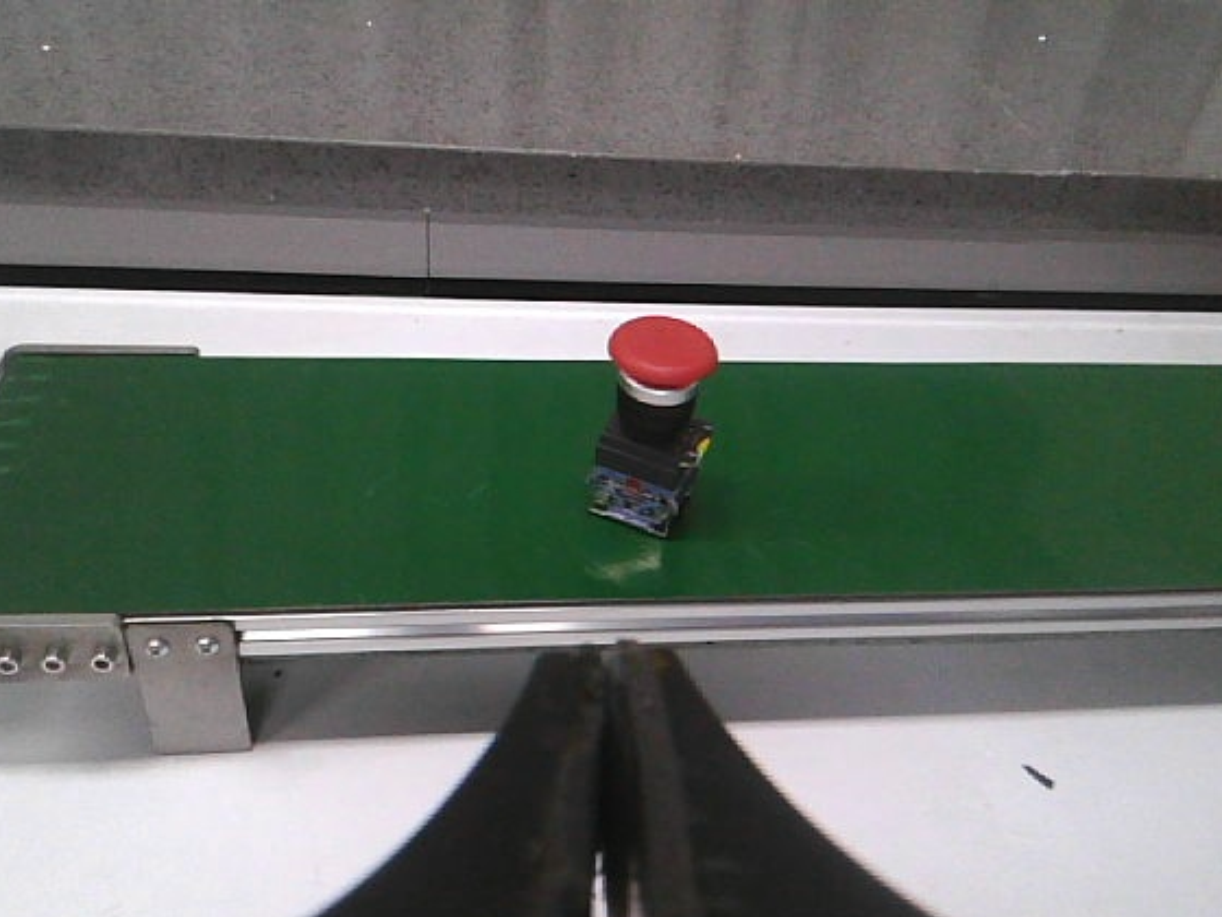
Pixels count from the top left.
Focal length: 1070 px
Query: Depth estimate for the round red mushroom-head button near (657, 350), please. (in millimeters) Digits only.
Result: 358
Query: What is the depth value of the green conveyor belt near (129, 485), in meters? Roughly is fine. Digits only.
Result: 0.39
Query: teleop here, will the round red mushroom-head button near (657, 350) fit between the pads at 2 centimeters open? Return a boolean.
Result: False
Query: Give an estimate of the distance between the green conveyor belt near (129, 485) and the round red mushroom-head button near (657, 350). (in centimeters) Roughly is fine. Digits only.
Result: 20
